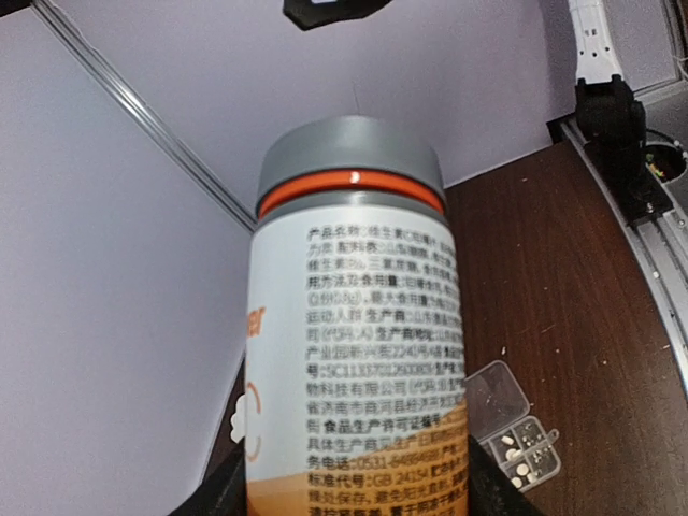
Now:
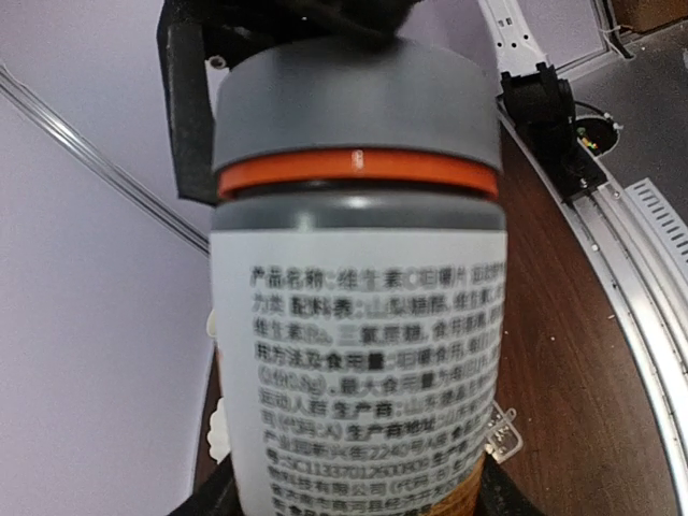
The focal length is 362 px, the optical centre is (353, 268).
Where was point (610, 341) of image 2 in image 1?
[662, 372]
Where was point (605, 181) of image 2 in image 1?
[671, 208]
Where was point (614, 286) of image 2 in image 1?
[672, 316]
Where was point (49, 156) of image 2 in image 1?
[115, 122]
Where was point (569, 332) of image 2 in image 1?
[621, 358]
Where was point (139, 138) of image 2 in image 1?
[206, 115]
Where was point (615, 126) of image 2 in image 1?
[684, 154]
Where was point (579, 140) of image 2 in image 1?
[648, 165]
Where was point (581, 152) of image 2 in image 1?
[648, 177]
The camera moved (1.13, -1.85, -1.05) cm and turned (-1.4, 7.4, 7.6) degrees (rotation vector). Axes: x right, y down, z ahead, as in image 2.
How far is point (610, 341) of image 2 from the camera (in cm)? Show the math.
Same point in image 1: (662, 372)
Lens distortion: too large to triangulate
Depth ≈ 29.7 cm
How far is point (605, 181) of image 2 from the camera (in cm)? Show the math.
Same point in image 1: (671, 208)
Lens distortion: too large to triangulate
Depth ≈ 38.1 cm
